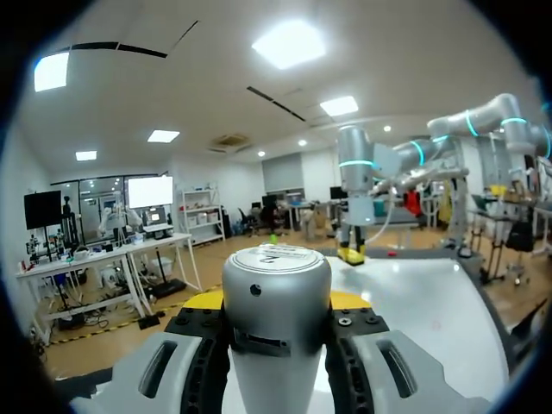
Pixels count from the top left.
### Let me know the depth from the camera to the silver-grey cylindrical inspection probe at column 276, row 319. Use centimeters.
6.5 centimeters

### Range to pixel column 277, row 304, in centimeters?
6.5 centimeters

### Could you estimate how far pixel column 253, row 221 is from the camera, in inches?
226.6 inches

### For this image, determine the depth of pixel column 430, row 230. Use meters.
3.230 meters

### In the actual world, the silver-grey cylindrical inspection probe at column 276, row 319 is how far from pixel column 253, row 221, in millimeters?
5758 millimeters

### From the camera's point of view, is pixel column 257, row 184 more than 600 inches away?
no

